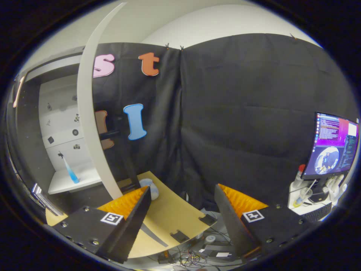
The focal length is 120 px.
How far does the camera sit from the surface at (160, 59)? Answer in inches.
19.0
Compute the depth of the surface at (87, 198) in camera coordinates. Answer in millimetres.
448
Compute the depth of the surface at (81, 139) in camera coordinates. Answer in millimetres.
542
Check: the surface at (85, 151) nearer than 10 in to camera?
no
